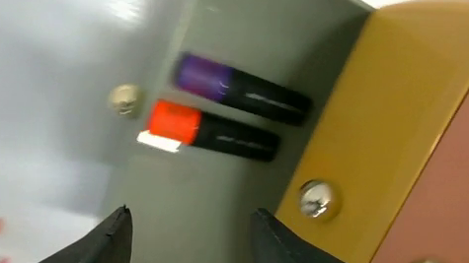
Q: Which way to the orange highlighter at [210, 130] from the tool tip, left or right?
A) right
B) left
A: A
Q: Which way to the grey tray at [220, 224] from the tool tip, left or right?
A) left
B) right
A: B
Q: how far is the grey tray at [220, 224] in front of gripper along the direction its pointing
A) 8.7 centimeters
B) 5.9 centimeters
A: A
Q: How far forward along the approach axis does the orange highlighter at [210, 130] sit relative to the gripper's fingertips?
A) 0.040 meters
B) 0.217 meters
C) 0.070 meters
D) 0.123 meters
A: D
